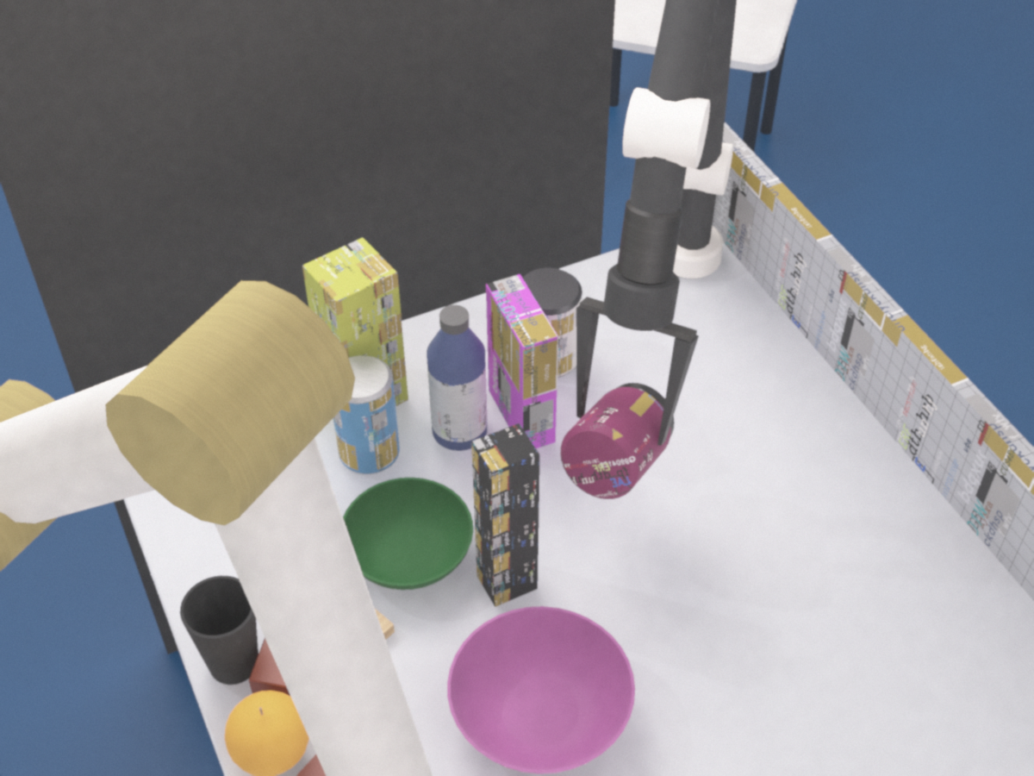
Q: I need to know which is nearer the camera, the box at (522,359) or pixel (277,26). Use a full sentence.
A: Weighing the box at (522,359) against pixel (277,26) for camera distance, the nearer is the box at (522,359).
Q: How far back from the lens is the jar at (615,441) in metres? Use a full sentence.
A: The jar at (615,441) sits 1.29 m from the camera.
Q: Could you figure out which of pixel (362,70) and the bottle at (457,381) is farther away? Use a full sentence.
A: In this photo, of pixel (362,70) and the bottle at (457,381), the more distant one is pixel (362,70).
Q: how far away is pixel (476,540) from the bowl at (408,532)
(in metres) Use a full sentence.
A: The Euclidean distance from the bowl at (408,532) to pixel (476,540) measures 0.11 m.
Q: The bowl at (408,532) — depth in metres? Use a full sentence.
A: Looking through the camera, the bowl at (408,532) is about 1.43 m away.
